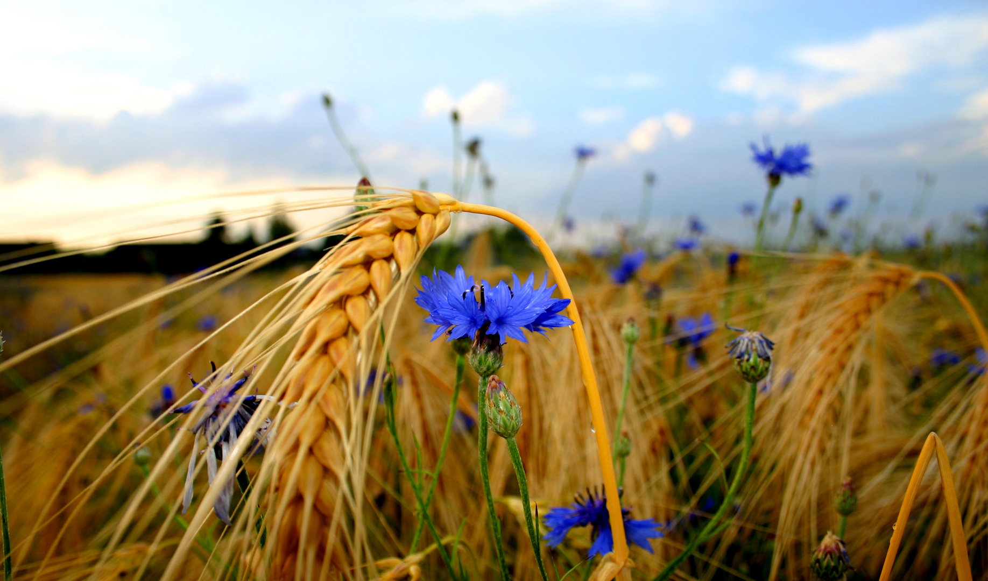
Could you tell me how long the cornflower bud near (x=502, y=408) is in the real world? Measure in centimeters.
1.4 centimetres.
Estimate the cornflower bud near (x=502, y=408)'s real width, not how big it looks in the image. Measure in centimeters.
0.7 centimetres.
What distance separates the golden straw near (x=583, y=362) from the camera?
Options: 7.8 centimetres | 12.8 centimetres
12.8 centimetres
